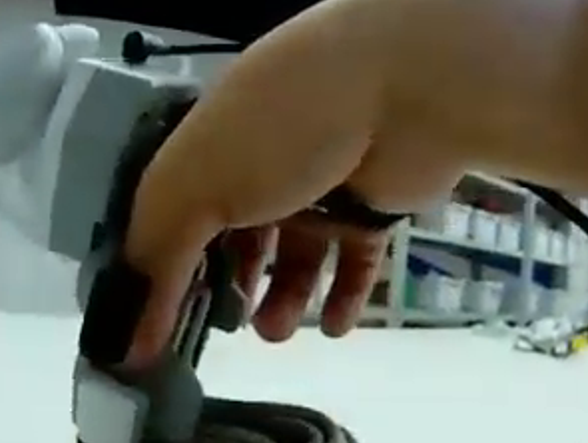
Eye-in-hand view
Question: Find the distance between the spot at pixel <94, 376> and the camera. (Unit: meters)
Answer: around 0.112 meters

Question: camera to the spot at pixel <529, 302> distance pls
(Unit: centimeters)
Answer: around 337.9 centimeters

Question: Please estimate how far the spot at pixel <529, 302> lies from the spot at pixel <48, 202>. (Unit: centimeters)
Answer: around 400.7 centimeters

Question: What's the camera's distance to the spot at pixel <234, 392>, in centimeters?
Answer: around 49.6 centimeters

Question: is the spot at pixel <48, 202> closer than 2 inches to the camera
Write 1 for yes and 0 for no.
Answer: 0

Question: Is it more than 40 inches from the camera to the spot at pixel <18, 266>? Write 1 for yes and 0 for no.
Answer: 1

